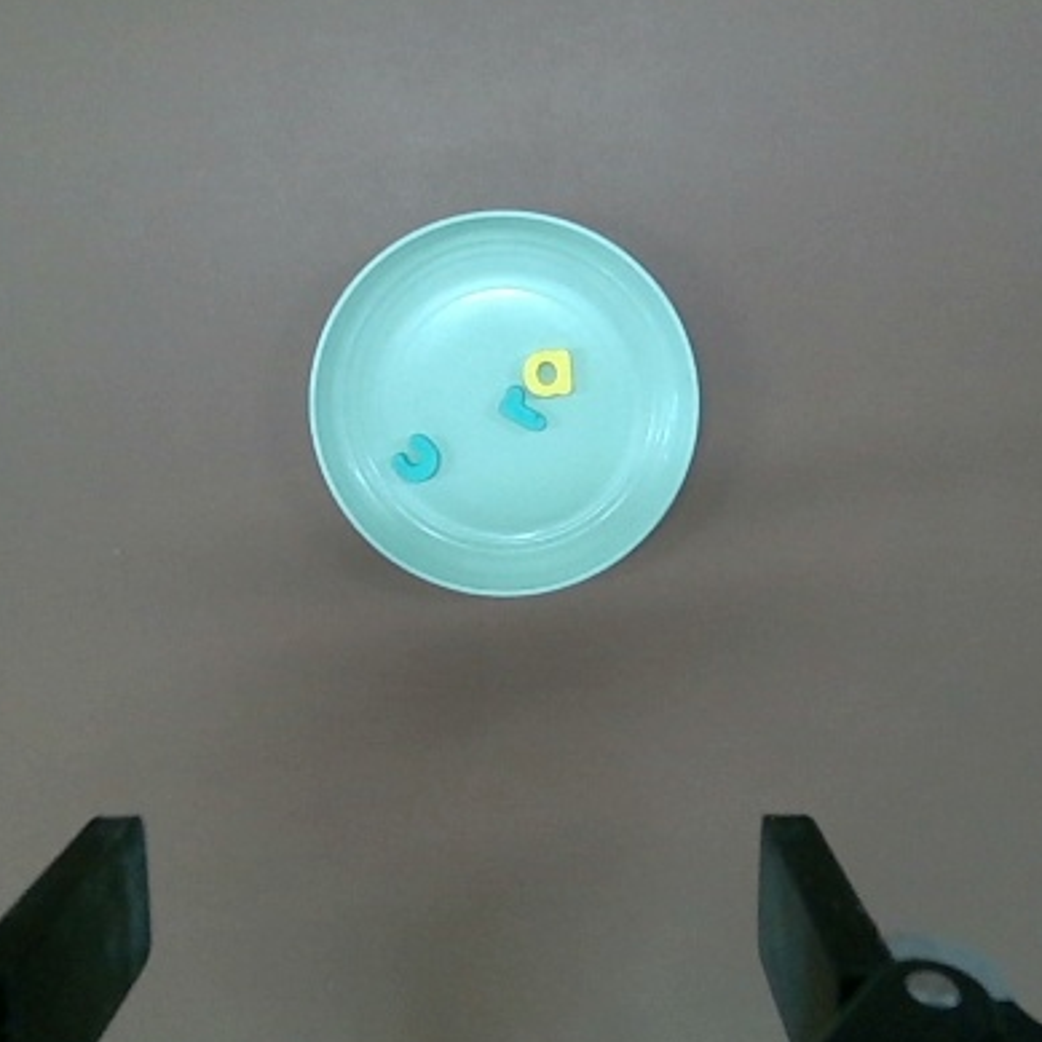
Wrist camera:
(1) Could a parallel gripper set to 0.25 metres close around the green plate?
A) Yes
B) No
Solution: A
